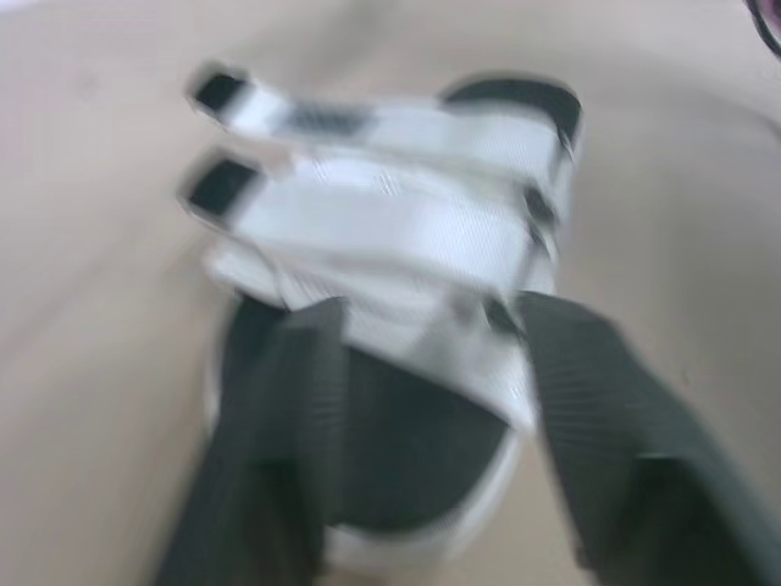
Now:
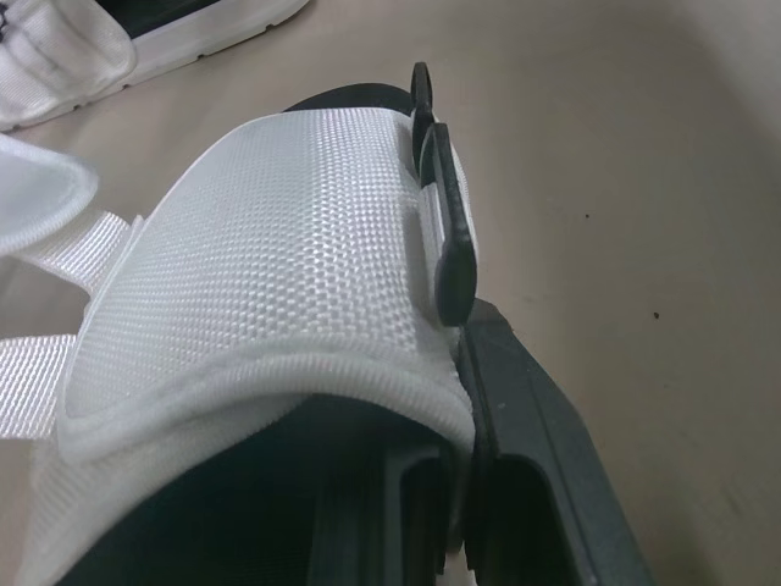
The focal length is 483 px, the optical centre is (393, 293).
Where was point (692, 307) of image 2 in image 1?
out of view
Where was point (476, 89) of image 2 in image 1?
[720, 284]
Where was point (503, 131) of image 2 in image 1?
[758, 345]
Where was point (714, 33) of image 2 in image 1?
out of view
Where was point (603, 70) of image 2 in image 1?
out of view
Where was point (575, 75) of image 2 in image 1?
out of view
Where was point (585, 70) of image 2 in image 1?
out of view
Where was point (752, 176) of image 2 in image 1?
out of view
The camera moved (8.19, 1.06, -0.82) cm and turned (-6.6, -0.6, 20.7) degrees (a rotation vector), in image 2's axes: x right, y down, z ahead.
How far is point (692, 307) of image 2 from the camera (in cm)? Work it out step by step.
Match in image 1: out of view, so can't triangulate
Depth by eye ≈ 11.0 cm
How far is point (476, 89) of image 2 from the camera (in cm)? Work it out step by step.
Match in image 1: (720, 284)
Lens distortion: small
Corrected for the turn = (720, 284) rotated by (6.6, 0.6, -20.7) degrees = (700, 109)
Disparity in x = 700 - 476 = 224 px
Pixels from centre = 700 - 393 = 307 px
Depth = (focal length × move right - pixels from centre × move ahead) / disparity = (483 × 8.19 - 307 × (-0.82)) / 224 = (3955.77 - (-251.74)) / 224 = 4207.51 / 224 = 18.8 cm
